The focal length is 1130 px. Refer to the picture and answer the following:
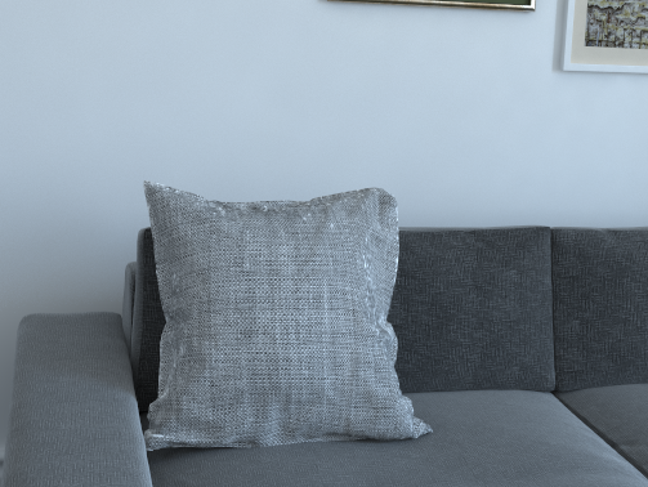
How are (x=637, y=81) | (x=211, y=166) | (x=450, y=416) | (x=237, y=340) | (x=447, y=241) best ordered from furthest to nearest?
(x=637, y=81), (x=211, y=166), (x=447, y=241), (x=450, y=416), (x=237, y=340)

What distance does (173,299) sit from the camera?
2296 millimetres

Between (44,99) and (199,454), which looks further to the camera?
(44,99)

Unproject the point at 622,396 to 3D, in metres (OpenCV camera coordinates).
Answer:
(0.68, 0.35, 2.64)

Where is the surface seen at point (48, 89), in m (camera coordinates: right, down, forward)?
(-0.64, -0.36, 2.70)

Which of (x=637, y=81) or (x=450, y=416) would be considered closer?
(x=450, y=416)

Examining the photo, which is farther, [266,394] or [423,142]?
[423,142]

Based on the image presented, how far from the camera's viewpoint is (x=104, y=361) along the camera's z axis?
2389mm

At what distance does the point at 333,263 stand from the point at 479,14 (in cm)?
93

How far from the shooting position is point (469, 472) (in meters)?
2.21

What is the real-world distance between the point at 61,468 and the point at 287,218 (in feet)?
2.21

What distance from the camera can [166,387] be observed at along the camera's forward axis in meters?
2.26

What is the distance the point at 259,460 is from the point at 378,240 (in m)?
0.50

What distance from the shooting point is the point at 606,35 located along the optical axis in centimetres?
297

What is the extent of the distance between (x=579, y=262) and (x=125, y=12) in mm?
1224

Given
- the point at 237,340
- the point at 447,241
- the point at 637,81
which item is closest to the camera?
the point at 237,340

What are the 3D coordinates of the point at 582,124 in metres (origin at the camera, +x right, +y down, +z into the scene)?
(0.70, -0.31, 3.02)

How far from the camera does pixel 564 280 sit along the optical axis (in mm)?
2692

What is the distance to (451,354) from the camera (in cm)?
259

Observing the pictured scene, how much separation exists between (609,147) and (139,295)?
52.8 inches

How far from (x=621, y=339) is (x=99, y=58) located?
1392 mm

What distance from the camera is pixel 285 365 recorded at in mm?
2215

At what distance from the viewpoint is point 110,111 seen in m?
2.74
